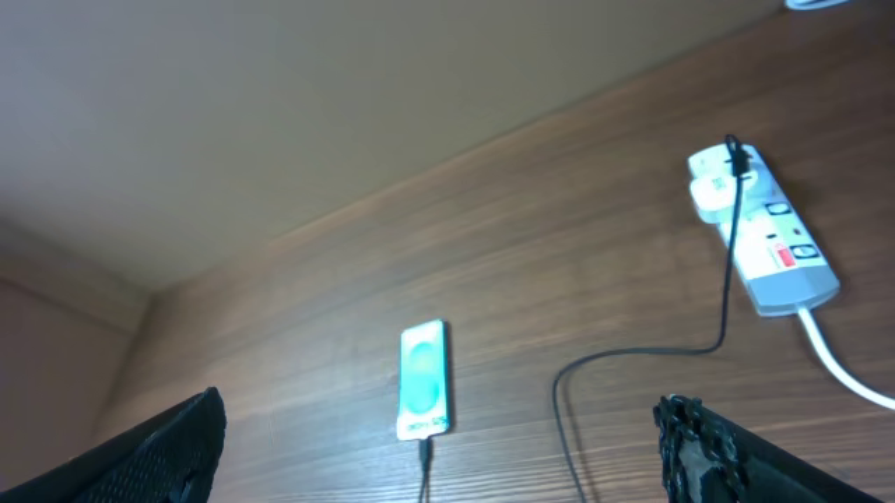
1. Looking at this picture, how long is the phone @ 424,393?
That's around 14 cm.
